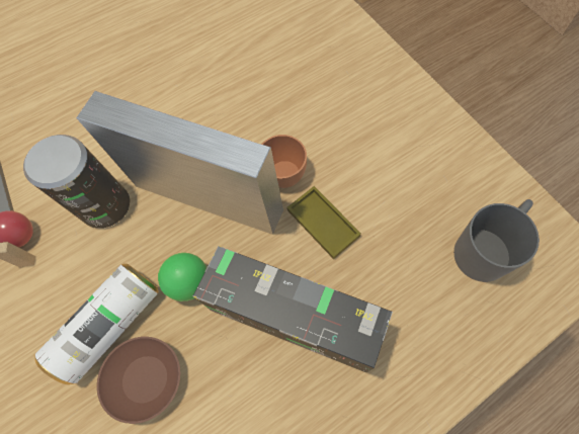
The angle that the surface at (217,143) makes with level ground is 0 deg.
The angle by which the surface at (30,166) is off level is 2 deg.
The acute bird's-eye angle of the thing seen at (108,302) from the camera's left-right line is 52 deg.
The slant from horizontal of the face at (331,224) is 0 deg.
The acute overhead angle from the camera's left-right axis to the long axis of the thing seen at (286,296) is 23 deg.
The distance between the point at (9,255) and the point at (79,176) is 14 cm.
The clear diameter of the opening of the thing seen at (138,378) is 9 cm.
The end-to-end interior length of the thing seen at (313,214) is 8 cm.
